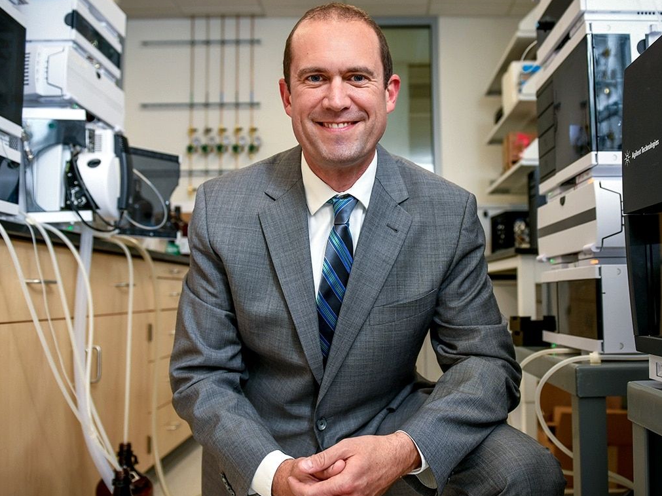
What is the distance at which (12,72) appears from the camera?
4.97ft

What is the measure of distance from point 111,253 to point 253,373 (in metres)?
0.83

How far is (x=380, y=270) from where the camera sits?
3.55 ft

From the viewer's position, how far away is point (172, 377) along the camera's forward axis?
109cm

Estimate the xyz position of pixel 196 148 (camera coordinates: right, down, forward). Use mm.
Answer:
(-956, -708, 4304)

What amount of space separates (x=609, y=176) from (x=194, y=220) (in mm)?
840

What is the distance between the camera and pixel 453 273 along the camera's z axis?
3.72ft

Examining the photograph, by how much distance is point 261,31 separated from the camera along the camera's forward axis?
4.33 m

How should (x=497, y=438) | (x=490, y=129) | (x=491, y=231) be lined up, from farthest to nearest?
(x=490, y=129)
(x=491, y=231)
(x=497, y=438)

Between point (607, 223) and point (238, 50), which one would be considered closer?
point (607, 223)

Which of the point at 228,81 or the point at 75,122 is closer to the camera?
the point at 75,122

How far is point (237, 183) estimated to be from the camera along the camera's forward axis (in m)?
1.19

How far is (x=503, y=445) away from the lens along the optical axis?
3.24ft

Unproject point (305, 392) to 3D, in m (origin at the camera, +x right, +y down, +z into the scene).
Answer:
(-0.05, 0.26, 1.10)

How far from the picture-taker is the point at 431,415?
0.97 m

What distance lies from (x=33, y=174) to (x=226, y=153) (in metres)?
2.67

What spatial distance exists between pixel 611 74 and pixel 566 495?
1235 mm

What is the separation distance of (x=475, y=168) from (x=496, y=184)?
381mm

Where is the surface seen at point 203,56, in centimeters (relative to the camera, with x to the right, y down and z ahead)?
(-92, -138, 436)

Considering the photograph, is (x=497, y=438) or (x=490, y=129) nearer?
(x=497, y=438)

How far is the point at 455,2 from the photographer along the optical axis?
13.4 feet

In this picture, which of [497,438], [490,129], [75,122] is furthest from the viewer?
[490,129]

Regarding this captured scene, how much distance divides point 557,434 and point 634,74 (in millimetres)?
1639
